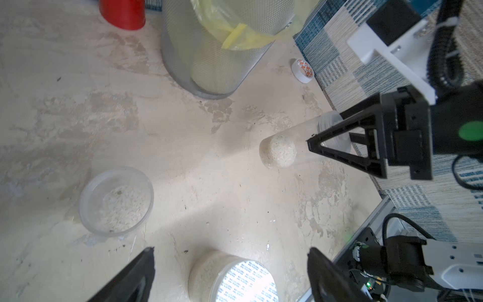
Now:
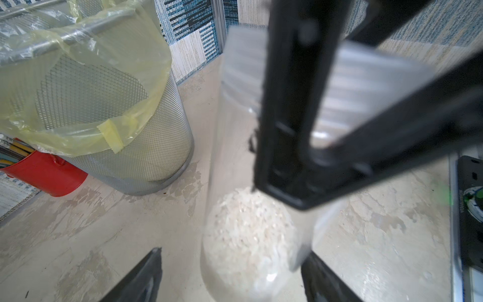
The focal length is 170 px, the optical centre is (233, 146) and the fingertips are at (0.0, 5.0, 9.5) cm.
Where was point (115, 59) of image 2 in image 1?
out of view
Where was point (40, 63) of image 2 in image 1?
out of view
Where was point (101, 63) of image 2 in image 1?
out of view
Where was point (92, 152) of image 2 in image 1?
[214, 34]
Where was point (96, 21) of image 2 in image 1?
out of view
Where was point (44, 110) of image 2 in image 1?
out of view
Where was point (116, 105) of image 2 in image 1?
[255, 21]
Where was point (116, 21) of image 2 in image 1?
out of view
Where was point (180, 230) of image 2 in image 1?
[201, 136]
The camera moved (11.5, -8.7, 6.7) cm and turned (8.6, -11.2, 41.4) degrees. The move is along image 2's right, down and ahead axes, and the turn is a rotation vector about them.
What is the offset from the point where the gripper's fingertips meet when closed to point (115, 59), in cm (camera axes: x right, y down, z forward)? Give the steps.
Same point in image 1: out of view, so can't triangulate
Depth by eye ≈ 18.0 cm
Right of the camera ≈ -12.5 cm
Down from the camera ≈ -8.6 cm
From the fingertips = (right, down, depth) − fingertips = (-12.5, -8.6, 18.0) − (0.0, 5.0, 9.5) = (-12.5, -13.6, 8.5) cm
Between the fingers? no
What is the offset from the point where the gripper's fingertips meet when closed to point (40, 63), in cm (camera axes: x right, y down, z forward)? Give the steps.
Same point in image 1: out of view, so can't triangulate
Depth by eye ≈ 14.1 cm
Right of the camera ≈ -16.1 cm
Down from the camera ≈ -6.5 cm
From the fingertips = (right, down, depth) − fingertips = (-16.1, -6.5, 14.1) − (0.0, 5.0, 9.5) = (-16.1, -11.5, 4.6) cm
Between the fingers? no
